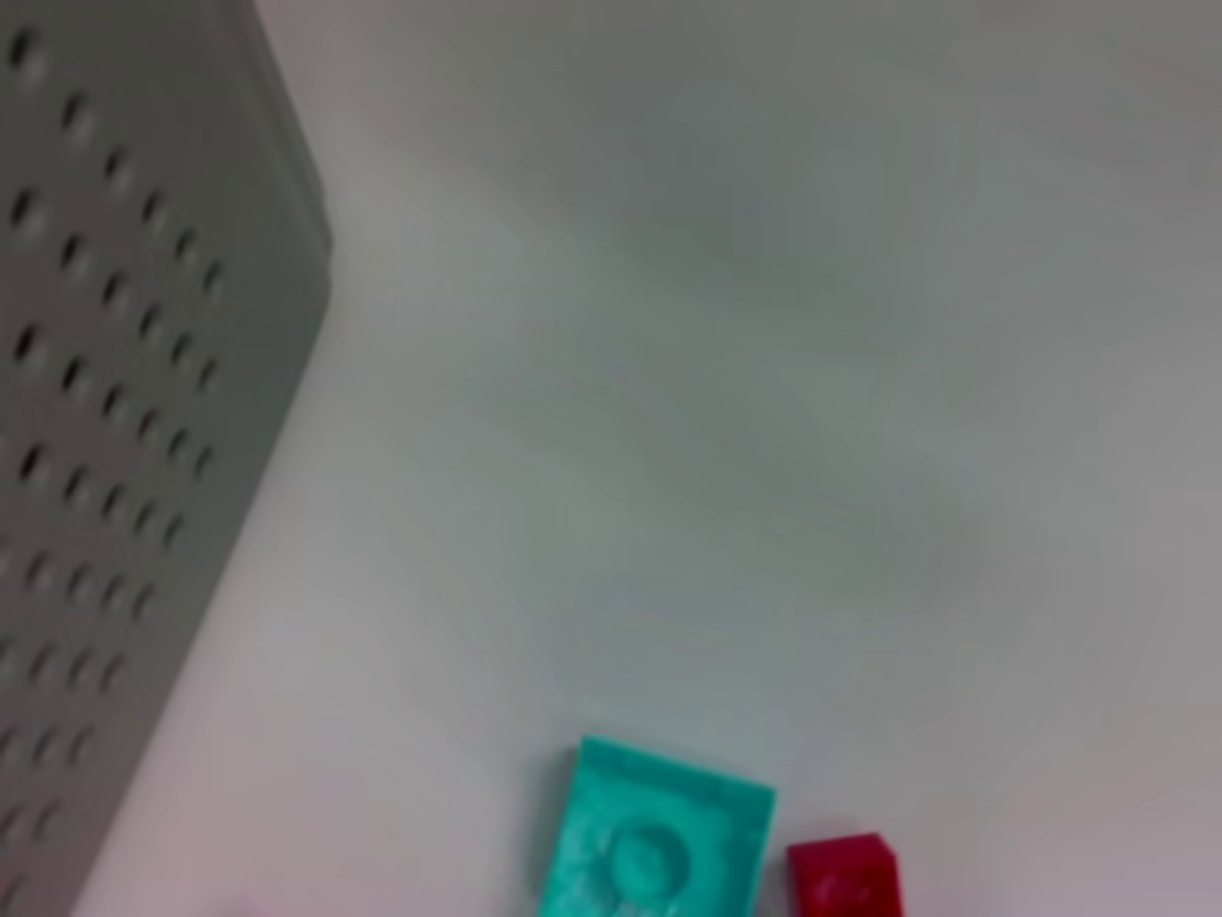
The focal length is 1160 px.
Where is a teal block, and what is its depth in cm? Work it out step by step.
Pixel: (652, 853)
Opposite edges: (560, 825), (761, 864)
Size in pixels = sqrt((761 - 560)^2 + (864 - 825)^2) = 205 px
Actual size: about 3.1 cm
Depth = focal length * actual size / size in pixels = 1160 * 3.1 / 205 = 17.5 cm
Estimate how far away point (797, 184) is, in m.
0.211
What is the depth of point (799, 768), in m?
0.191
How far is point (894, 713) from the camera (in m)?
0.193
